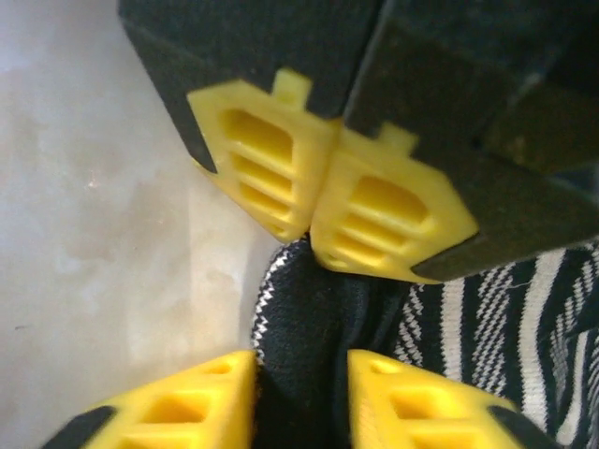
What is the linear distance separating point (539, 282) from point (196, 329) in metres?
0.131

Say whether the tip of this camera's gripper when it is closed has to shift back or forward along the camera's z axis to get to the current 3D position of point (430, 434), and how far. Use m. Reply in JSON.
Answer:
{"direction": "back", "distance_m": 0.036}

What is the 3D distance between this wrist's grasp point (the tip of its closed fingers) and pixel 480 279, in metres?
0.074

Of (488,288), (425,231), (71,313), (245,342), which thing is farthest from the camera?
(488,288)

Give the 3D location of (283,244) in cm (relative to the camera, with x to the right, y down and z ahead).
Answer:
(-0.4, 0.4, 9.8)

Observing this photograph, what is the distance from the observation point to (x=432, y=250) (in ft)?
0.181

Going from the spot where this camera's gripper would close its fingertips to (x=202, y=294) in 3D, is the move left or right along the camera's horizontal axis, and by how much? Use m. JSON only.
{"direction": "left", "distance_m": 0.024}

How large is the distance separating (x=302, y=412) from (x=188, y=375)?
0.031 metres

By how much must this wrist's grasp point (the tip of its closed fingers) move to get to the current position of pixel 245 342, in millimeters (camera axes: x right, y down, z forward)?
(-15, -6, 2)

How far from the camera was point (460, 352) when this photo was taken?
0.122m

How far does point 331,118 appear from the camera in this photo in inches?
1.54

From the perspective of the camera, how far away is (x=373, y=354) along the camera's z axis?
86 millimetres

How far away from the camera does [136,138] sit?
8.2 cm

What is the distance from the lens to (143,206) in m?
0.083

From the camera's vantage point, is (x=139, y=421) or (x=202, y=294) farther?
(x=202, y=294)

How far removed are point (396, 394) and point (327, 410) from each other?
2.8 centimetres

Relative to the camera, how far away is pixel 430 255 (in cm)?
5.7

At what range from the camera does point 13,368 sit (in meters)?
0.070

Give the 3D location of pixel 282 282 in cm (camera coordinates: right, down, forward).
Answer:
(-0.4, 1.3, 8.9)

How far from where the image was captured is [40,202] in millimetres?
72

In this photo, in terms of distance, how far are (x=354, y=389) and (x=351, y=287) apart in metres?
0.024

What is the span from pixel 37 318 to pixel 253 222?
51mm

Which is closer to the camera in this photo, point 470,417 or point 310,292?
point 470,417

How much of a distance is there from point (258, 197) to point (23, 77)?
52mm

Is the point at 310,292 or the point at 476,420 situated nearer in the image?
the point at 476,420

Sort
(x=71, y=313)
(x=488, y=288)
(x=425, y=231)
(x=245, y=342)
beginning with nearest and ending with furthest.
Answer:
(x=425, y=231), (x=71, y=313), (x=245, y=342), (x=488, y=288)

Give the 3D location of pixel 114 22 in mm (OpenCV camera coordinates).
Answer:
(-41, -45, 80)
